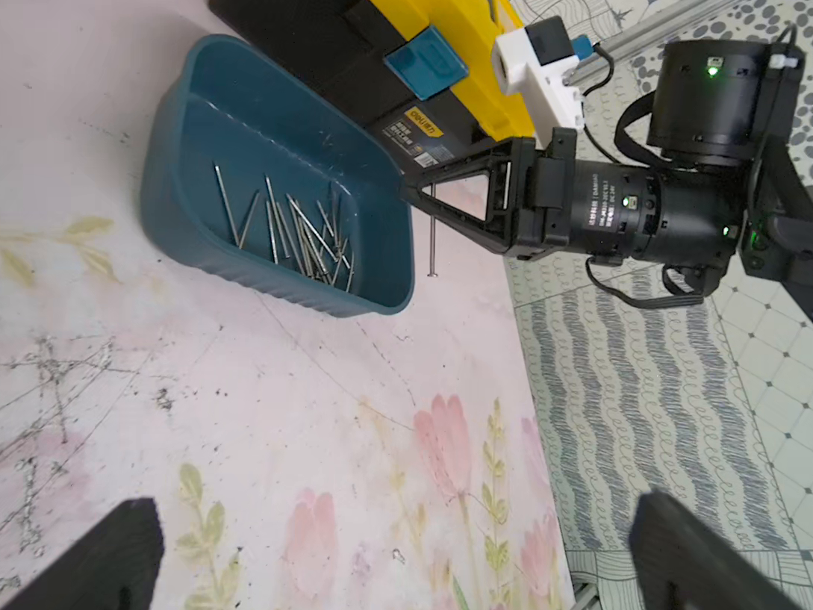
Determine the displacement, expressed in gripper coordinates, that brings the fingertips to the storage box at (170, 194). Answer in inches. Move the gripper 5 in to the left, 1 in down and 9 in forward.
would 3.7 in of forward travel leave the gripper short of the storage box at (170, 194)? Yep.
